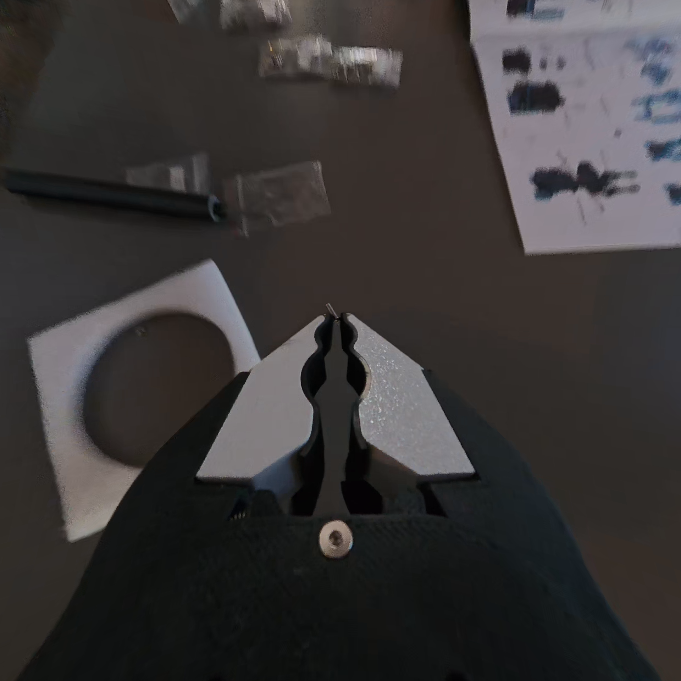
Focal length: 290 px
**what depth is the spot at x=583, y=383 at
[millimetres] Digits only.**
172

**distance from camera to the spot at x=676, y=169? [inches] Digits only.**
8.3

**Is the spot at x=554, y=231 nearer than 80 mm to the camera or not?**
No

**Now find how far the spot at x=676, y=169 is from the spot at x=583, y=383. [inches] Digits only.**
7.4

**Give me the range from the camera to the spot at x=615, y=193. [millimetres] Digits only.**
207

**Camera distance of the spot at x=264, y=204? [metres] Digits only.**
0.209

